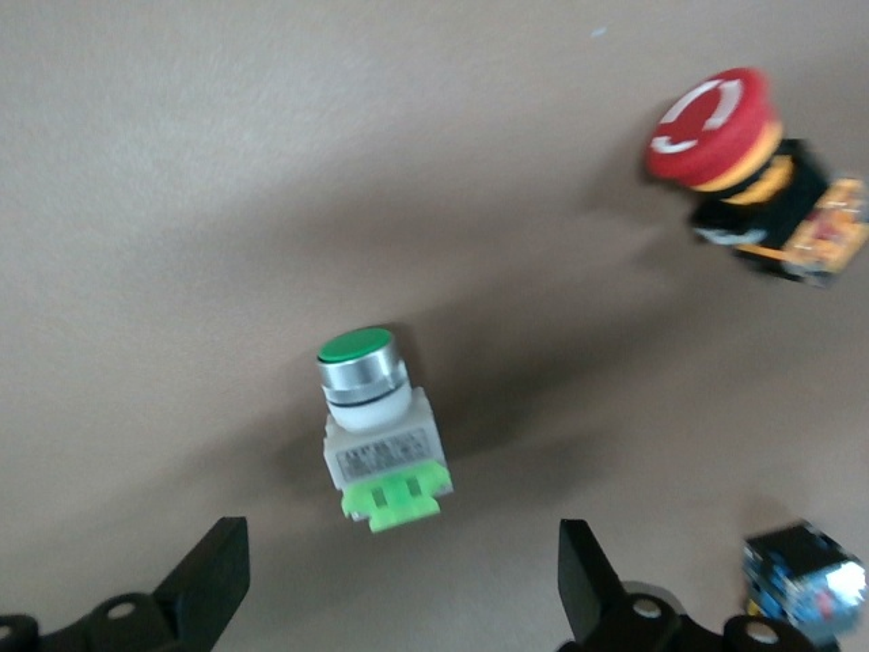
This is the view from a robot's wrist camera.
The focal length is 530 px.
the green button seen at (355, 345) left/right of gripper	Left.
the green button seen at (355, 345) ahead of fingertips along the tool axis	13 millimeters.
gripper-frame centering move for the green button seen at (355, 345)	17 millimeters left; 57 millimeters up.
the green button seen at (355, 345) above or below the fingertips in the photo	Above.
